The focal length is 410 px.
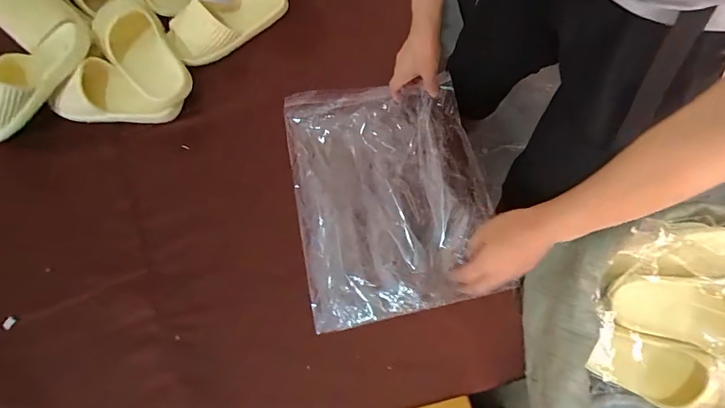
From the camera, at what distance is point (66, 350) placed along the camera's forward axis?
0.750m

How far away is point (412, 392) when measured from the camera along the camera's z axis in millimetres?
574

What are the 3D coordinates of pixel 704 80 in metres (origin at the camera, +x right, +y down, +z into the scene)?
(0.324, -0.117, 0.370)

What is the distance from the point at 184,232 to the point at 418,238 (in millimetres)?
431

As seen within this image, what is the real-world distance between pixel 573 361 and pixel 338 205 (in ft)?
1.263

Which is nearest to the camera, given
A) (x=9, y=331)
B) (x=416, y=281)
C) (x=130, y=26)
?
(x=416, y=281)

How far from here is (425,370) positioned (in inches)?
23.00

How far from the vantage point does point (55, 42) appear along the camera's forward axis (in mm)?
743

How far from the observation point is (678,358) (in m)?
0.561

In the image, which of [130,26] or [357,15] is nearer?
[130,26]

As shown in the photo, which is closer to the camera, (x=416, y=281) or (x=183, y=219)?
(x=416, y=281)

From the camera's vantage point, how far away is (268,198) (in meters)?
0.936

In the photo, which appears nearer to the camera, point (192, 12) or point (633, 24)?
point (633, 24)

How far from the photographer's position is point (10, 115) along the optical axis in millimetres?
769

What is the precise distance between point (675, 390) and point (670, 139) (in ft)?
1.569

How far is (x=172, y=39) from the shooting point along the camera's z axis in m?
0.800

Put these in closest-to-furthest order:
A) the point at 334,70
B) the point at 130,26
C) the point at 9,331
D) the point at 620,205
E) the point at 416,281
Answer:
the point at 620,205, the point at 416,281, the point at 9,331, the point at 130,26, the point at 334,70

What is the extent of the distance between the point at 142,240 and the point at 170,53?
1.150ft

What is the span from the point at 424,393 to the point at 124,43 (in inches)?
30.93

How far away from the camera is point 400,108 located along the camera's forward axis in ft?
2.236

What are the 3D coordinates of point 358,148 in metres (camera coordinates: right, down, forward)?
(-0.006, -0.092, 0.672)

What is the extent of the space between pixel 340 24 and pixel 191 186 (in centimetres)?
51.2

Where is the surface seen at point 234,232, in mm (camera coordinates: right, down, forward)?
(-264, 58, 872)
